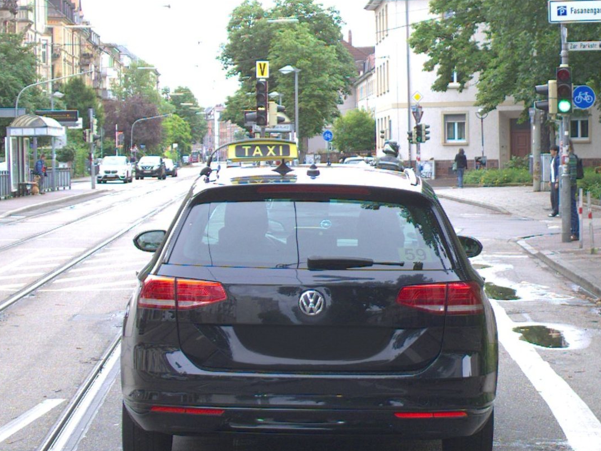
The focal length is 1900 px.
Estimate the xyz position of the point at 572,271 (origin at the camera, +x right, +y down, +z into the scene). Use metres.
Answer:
(3.79, 0.63, 26.52)

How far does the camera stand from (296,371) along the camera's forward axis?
812 centimetres

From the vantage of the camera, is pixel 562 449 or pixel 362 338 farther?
pixel 562 449

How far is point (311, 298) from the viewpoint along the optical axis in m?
8.14

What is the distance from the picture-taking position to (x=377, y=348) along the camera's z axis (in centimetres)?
811

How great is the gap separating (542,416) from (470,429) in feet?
11.0

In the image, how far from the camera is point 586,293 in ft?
73.1

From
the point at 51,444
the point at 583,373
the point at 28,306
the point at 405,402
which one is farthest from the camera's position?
the point at 28,306

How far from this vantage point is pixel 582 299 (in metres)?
21.6

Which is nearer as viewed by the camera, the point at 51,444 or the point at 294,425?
the point at 294,425

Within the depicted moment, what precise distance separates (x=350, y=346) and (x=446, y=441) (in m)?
0.58

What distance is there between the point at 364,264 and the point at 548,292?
46.7 feet

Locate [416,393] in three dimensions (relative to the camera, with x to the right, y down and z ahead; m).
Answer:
(0.49, 0.70, 8.04)

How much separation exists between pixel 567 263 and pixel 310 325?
20.0 m

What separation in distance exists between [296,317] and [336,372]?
0.29m

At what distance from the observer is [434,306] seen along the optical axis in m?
8.16

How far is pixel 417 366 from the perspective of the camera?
810 cm

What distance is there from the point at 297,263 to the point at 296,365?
1.41 ft

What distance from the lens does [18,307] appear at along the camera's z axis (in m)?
19.2

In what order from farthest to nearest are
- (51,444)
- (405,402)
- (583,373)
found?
(583,373)
(51,444)
(405,402)

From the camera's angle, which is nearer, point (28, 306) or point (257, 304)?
point (257, 304)

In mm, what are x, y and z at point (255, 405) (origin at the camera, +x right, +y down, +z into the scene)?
(-189, 757, 8080)

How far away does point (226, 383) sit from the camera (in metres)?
8.13
